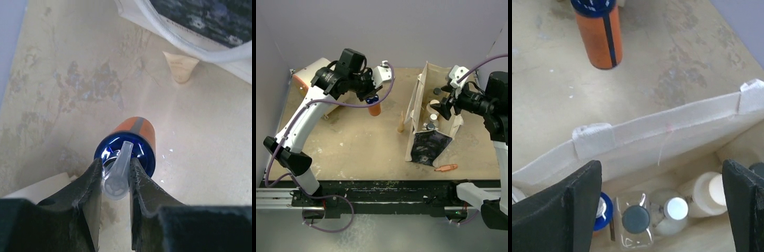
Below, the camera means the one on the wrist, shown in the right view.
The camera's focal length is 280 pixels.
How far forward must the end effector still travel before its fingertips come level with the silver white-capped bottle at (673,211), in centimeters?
approx. 7.1 cm

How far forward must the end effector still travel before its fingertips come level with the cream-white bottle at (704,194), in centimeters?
approx. 11.3 cm

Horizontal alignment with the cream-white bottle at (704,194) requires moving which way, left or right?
right

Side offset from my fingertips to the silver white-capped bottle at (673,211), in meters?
right: 0.014 m

